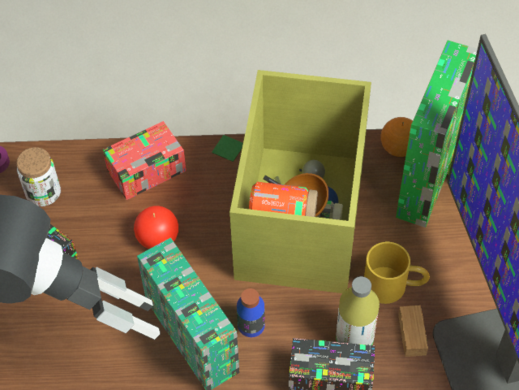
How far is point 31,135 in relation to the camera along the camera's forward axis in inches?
117.31

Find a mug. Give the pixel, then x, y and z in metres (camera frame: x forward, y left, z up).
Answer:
[391,266], at (1.946, -0.233, -0.127)

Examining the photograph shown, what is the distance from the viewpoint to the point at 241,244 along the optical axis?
1841 millimetres

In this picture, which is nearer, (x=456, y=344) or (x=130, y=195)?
(x=456, y=344)

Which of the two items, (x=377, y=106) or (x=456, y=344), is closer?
(x=456, y=344)

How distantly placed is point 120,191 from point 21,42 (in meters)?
1.265

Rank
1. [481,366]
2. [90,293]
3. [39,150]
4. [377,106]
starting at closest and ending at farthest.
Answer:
1. [90,293]
2. [481,366]
3. [39,150]
4. [377,106]

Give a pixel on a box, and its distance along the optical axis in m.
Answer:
(435,133), 1.776 m

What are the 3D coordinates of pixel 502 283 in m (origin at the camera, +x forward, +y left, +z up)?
(1.710, -0.378, -0.138)

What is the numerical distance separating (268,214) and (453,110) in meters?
0.349

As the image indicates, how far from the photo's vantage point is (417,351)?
1.845 m

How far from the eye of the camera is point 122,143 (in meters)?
2.032

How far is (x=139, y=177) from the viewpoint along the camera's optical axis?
2.012 metres

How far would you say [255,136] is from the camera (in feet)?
6.290

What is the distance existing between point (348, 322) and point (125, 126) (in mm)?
1388

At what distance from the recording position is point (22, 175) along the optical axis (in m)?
1.969

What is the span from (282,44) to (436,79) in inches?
53.48

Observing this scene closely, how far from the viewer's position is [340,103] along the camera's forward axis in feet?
6.416

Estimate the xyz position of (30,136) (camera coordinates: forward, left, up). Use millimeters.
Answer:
(2978, 621, 159)
